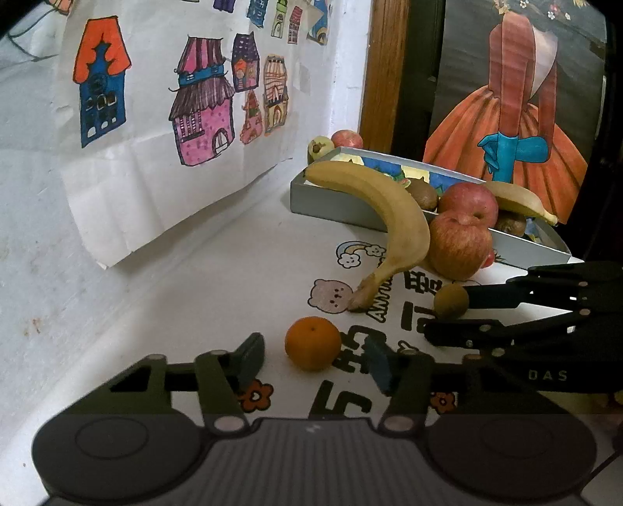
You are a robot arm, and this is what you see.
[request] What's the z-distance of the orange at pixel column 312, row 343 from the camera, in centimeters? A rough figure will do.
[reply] 15
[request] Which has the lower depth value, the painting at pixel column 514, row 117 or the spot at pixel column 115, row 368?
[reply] spot at pixel column 115, row 368
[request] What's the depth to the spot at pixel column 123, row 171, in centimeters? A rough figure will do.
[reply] 14
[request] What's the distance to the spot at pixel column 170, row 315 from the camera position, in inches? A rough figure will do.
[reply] 7
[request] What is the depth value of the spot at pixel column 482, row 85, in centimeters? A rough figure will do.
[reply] 59
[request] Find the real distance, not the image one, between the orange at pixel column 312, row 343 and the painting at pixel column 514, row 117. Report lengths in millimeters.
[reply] 895
